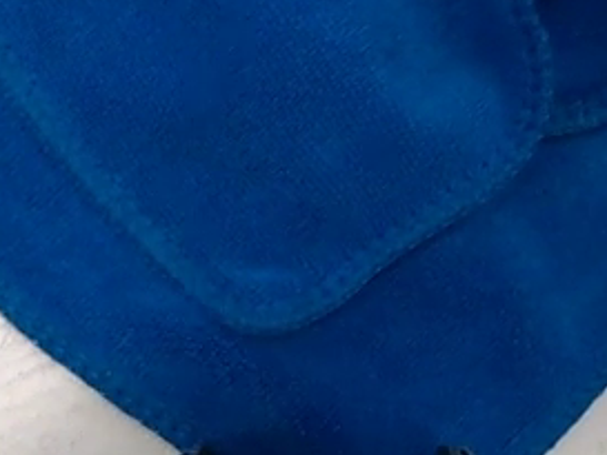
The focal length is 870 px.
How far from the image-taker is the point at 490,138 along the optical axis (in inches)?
6.03

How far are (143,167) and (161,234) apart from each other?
0.037 ft

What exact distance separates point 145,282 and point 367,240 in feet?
0.127

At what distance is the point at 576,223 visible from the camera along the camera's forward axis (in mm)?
164

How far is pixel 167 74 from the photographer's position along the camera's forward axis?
0.149 meters

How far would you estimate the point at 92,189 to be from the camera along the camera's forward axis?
147 millimetres

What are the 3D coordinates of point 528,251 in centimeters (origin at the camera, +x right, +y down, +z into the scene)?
(4.2, 0.5, 16.1)

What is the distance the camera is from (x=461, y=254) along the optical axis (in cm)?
15.9

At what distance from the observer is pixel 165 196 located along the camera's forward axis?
0.487ft

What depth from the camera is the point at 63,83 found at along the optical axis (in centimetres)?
14.7

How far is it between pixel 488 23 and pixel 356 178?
1.40 inches

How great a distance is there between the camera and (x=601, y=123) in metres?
0.164

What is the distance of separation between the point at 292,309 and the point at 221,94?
0.125ft

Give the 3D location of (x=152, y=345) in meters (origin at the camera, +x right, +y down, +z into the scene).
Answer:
(-0.025, 0.020, 0.149)

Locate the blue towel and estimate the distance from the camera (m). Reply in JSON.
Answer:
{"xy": [210, 72], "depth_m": 0.150}
